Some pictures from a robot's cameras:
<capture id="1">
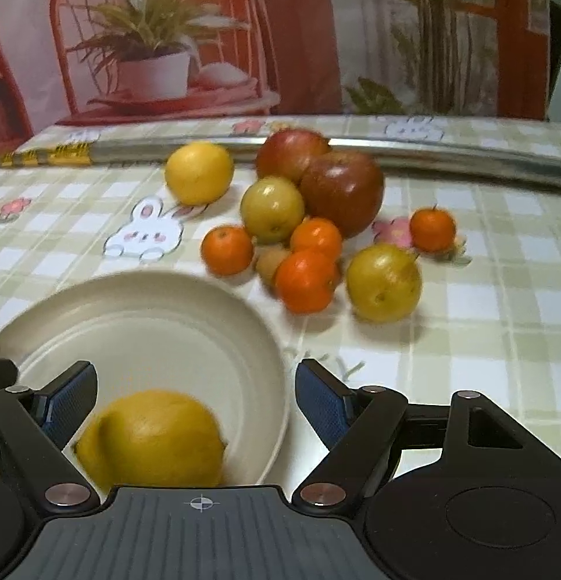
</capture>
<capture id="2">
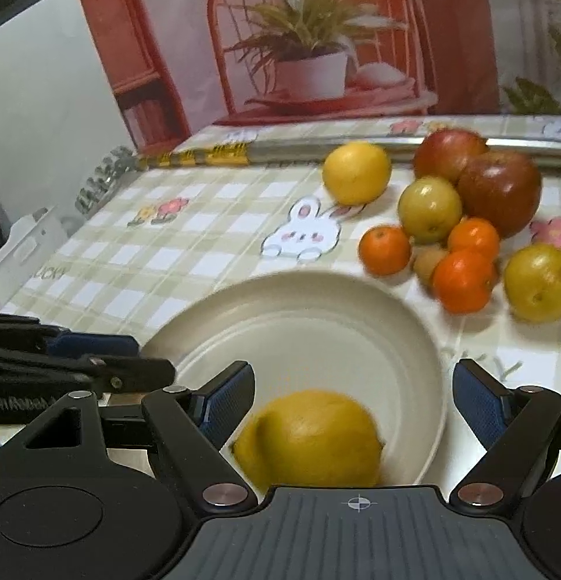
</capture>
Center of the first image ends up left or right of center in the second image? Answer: Right
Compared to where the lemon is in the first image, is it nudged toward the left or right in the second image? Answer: Right
